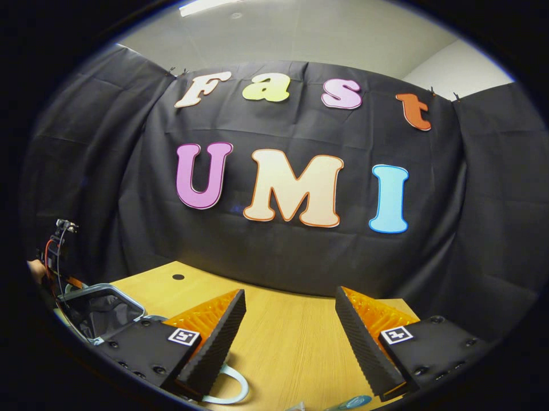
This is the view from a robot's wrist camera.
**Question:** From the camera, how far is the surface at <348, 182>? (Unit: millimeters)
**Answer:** 676 millimeters

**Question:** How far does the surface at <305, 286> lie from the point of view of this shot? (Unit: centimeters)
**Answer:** 68.2 centimeters

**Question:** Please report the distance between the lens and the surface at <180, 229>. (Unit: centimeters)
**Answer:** 76.1 centimeters

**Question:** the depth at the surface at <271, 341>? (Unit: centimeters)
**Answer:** 38.9 centimeters

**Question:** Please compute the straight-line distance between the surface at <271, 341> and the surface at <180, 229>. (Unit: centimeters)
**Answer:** 64.4 centimeters

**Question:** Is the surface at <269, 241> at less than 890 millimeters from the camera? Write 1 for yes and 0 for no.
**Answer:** 1

